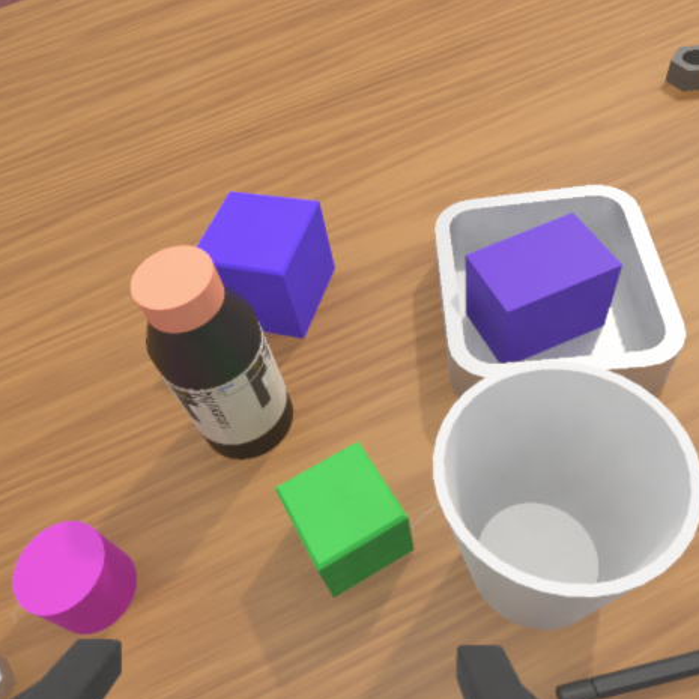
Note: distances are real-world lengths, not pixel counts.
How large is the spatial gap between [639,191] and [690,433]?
0.150m

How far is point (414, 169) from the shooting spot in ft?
1.294

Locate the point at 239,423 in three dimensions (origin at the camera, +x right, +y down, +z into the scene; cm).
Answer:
(-4.6, 3.1, 26.8)

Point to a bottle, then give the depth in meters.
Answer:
[212, 354], 0.235 meters

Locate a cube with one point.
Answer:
[346,517]

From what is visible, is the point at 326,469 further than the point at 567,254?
No

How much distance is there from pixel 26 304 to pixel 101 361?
7.4cm

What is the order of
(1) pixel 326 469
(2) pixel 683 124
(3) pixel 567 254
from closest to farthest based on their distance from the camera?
(1) pixel 326 469 < (3) pixel 567 254 < (2) pixel 683 124

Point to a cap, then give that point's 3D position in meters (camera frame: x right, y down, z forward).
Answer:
(74, 577), at (-0.103, 0.085, 0.238)

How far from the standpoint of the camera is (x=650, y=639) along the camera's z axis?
22.6 cm

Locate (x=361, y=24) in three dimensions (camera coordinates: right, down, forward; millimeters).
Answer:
(9, -248, 503)

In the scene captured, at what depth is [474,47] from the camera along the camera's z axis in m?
0.462

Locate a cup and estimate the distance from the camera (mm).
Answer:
(564,489), 243 mm

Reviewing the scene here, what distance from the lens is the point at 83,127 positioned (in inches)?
18.78

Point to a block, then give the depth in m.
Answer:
[540, 289], 0.270 m

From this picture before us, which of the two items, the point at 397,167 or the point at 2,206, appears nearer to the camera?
the point at 397,167

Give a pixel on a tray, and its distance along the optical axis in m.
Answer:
(630, 311), 0.306 m

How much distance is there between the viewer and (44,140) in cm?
47.4

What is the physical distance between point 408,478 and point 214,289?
0.116 meters

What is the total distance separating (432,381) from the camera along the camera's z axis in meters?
0.303

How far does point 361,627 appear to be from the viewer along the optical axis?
0.242m

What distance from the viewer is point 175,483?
11.43 inches

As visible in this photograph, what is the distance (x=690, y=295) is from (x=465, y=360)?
0.404 ft
